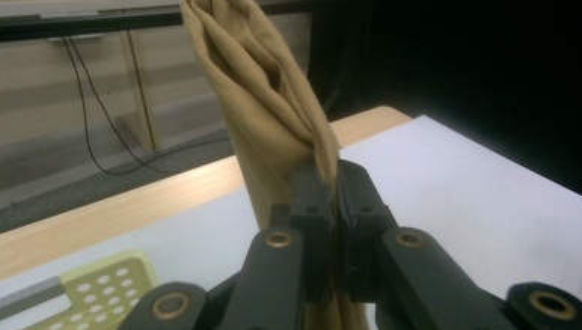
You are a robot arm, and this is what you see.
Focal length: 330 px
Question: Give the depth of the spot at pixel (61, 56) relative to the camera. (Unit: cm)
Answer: Maybe 111 centimeters.

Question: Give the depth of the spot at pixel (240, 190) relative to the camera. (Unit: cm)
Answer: Maybe 48 centimeters.

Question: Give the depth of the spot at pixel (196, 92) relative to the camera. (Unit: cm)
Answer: Maybe 155 centimeters.

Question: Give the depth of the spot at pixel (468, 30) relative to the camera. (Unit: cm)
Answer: Maybe 98 centimeters.

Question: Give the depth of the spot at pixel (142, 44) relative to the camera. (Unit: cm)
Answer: Maybe 130 centimeters.

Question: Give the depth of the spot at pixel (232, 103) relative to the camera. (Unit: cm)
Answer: Maybe 11 centimeters.

